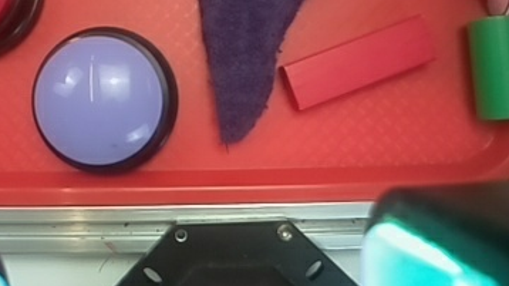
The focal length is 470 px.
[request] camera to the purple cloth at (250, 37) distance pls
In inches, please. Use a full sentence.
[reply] The distance from the camera to the purple cloth at (250, 37) is 10.9 inches.
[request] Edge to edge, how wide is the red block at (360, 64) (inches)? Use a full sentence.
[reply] The real-world width of the red block at (360, 64) is close to 1.1 inches.
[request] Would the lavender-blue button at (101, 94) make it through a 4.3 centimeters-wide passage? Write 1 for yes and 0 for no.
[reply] 0
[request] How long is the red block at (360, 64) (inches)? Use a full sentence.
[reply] The overall length of the red block at (360, 64) works out to 3.7 inches.
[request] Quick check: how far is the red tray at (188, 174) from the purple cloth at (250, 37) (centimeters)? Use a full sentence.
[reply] The distance separating the red tray at (188, 174) and the purple cloth at (250, 37) is roughly 9.0 centimeters.
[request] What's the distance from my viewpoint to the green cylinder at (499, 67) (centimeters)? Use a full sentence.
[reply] The green cylinder at (499, 67) has a depth from the camera of 27.0 centimeters.
